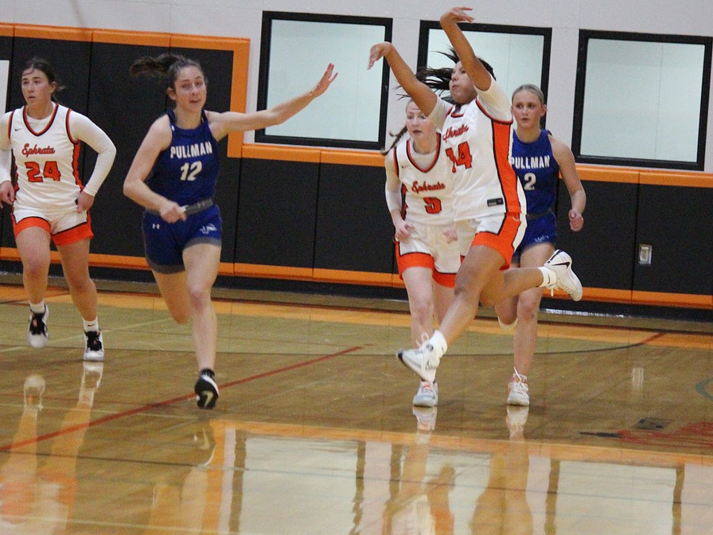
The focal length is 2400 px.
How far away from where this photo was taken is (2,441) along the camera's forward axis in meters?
9.61

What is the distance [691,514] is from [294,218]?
15735mm

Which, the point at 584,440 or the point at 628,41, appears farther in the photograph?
the point at 628,41

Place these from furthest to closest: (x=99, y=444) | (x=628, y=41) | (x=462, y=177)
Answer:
1. (x=628, y=41)
2. (x=462, y=177)
3. (x=99, y=444)

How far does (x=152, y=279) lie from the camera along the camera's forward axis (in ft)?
80.4

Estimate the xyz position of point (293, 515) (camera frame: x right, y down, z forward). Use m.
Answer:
(-0.20, 0.80, 7.78)

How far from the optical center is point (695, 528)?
7.97m

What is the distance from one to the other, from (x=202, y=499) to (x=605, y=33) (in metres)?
15.7

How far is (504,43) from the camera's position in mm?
23618

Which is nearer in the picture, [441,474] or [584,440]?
[441,474]

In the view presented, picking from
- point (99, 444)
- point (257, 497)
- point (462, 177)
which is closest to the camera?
point (257, 497)

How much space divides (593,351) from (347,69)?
6.62 m

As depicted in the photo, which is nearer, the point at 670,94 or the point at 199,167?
the point at 199,167

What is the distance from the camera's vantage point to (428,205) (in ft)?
41.5

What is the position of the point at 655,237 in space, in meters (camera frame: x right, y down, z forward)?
(2.89, -0.29, 23.19)

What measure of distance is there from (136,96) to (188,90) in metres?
12.3

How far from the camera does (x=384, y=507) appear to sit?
26.6 ft

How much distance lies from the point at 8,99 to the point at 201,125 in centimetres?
1232

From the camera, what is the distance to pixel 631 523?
26.4ft

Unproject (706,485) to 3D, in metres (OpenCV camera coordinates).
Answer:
(1.36, 0.85, 9.32)

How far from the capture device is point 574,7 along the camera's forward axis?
23075 mm

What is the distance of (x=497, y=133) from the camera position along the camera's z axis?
37.2 ft

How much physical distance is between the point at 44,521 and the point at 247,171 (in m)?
16.8
